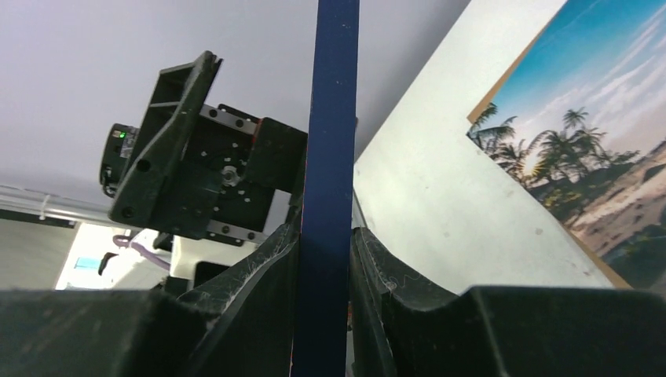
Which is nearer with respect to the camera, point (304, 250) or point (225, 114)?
point (304, 250)

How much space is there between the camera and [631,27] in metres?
0.332

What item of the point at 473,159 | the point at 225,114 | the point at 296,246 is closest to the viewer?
the point at 296,246

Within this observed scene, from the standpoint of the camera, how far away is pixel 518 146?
0.405 metres

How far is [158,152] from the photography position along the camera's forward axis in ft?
0.624

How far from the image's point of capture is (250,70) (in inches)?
23.40

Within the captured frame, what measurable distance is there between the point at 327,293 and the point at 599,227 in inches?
12.38

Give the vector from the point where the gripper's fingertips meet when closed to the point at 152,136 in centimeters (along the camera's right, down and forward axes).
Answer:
(-11.0, -5.1, 6.6)

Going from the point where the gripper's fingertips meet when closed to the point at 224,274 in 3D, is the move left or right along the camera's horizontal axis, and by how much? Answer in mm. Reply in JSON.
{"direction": "left", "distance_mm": 24}

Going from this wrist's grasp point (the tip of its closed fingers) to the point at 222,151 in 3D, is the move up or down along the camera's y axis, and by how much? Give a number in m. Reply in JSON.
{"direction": "up", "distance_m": 0.045}

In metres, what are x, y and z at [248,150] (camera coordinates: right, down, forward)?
(-0.062, -0.029, 0.259)

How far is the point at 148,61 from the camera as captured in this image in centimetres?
55.7

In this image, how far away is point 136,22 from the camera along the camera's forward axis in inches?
20.20

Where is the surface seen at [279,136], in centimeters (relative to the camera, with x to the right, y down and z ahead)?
(-3.9, -3.9, 25.9)

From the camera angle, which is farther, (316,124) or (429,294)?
(316,124)

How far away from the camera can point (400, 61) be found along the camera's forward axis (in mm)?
637

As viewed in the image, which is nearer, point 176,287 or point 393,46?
point 176,287

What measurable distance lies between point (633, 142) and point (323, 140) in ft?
1.069

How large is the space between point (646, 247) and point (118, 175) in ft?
1.461

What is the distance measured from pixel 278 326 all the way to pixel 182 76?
0.570 ft

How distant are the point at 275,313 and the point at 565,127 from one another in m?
0.397

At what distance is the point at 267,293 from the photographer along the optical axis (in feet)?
0.253

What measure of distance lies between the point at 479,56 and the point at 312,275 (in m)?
0.490

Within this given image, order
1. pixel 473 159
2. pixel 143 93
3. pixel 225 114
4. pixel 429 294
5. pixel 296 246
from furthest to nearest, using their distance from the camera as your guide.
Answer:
1. pixel 143 93
2. pixel 473 159
3. pixel 225 114
4. pixel 296 246
5. pixel 429 294

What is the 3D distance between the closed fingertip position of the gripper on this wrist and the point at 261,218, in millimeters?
128

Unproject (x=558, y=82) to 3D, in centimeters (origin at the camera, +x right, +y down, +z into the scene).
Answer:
(25.8, -11.9, 38.1)

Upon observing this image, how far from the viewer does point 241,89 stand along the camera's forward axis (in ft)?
2.022
